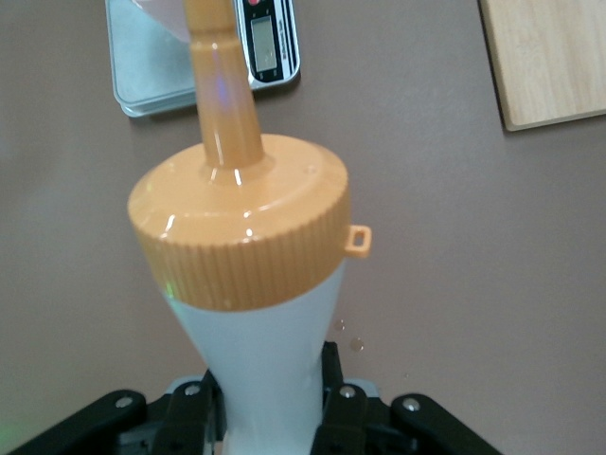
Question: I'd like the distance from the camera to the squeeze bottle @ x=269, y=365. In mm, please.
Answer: 102

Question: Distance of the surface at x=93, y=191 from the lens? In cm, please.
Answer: 42.6

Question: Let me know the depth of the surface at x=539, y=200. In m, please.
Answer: 0.331

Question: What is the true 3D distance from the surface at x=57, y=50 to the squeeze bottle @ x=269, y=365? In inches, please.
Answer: 20.6

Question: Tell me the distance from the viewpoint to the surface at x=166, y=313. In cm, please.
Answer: 40.0

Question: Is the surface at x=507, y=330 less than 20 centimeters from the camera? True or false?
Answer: False.

